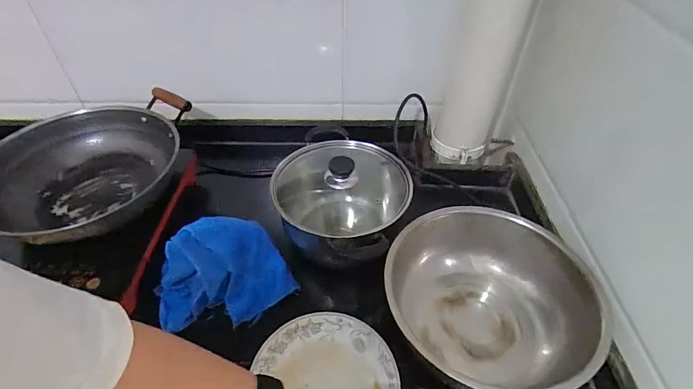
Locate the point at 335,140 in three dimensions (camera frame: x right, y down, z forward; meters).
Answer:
(-0.019, -0.093, 0.674)

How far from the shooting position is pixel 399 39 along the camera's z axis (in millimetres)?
766

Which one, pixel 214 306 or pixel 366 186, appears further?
pixel 366 186

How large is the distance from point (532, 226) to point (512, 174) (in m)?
0.195

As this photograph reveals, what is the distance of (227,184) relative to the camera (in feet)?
2.595

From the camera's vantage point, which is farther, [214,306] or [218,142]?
[218,142]

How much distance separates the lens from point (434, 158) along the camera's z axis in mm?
785

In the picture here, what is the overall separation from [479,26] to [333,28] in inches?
11.07

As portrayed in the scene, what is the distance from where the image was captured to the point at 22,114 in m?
0.769

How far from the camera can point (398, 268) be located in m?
0.581

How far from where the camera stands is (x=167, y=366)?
0.324 meters

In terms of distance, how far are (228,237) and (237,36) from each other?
36.6cm

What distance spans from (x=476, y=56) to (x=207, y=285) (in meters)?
0.660

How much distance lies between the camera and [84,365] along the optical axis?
10.26 inches

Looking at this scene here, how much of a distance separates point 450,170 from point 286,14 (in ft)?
1.343

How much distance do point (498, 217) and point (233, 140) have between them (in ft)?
1.768

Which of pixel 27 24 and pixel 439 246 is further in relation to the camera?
pixel 27 24

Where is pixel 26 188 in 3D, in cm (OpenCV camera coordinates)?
(-51.5, -0.9, 62.2)

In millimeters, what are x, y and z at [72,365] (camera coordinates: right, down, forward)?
(-181, 113, 255)

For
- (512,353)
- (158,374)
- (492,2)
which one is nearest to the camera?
(158,374)

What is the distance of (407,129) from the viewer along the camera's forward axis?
32.60 inches

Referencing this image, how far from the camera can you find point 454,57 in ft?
2.631

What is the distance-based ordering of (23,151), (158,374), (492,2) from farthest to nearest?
(492,2)
(23,151)
(158,374)
